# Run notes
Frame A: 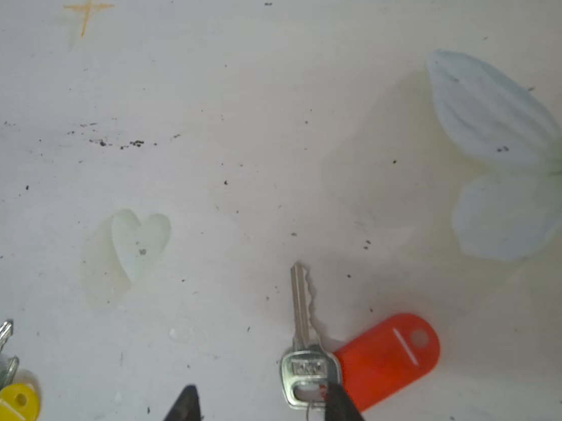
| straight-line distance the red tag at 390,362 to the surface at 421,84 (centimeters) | 10.9 |
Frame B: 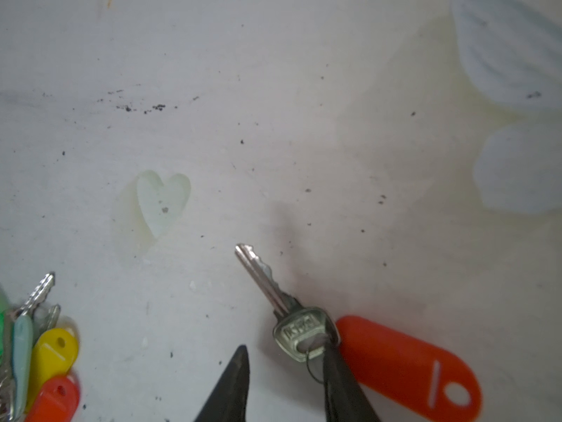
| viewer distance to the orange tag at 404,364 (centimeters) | 8.7 |
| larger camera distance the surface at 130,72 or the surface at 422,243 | surface at 130,72 |
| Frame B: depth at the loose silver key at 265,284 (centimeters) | 10.5 |
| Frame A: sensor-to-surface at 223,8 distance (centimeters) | 17.9 |
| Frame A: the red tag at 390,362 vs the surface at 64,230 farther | surface at 64,230 |
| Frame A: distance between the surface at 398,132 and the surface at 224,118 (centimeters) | 8.2 |
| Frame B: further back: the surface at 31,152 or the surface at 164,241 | surface at 31,152 |
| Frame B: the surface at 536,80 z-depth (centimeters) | 8.9 |
